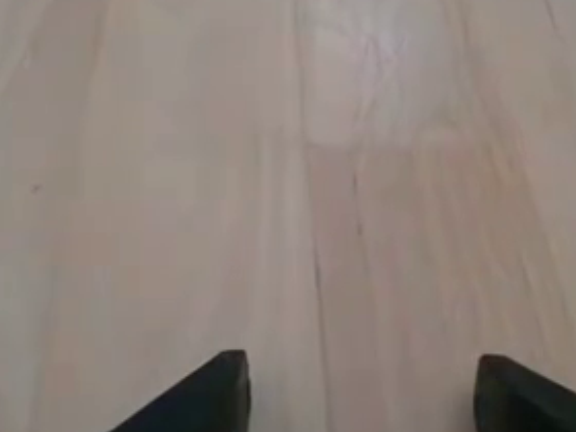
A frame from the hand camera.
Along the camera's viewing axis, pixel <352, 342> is 11.8 centimeters out.
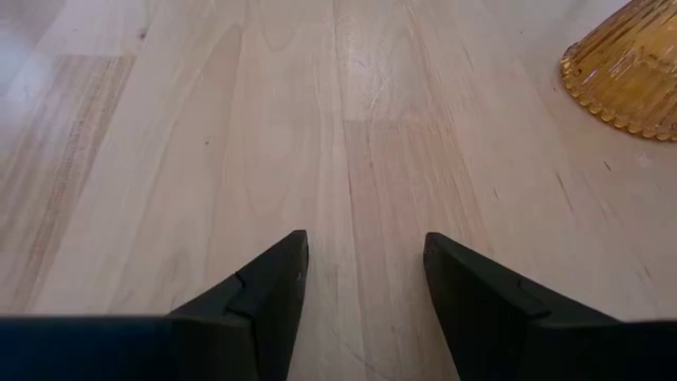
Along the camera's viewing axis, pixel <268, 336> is 6.7 centimeters out.
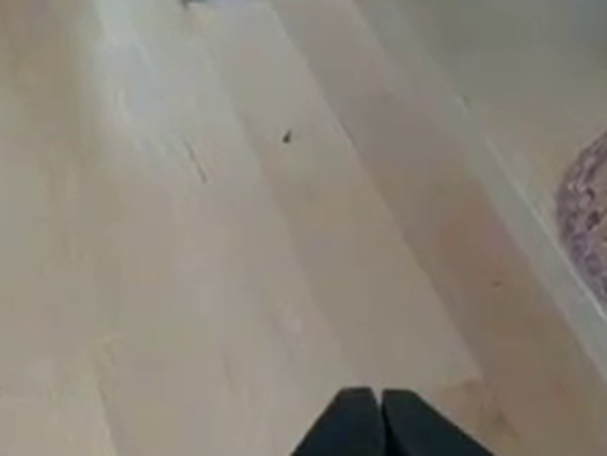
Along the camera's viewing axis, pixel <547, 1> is 25.3 centimeters out.
